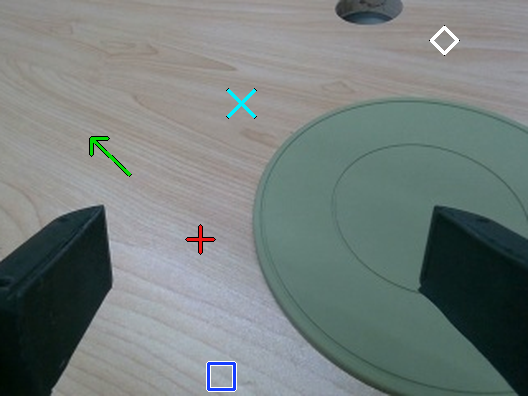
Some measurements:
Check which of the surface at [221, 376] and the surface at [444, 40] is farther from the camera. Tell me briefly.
The surface at [444, 40] is further.

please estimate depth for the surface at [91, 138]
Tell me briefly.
It's roughly 228 millimetres from the lens.

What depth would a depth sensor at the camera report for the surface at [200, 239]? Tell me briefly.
Depth: 179 millimetres.

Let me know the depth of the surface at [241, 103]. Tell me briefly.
Looks like 234 millimetres.

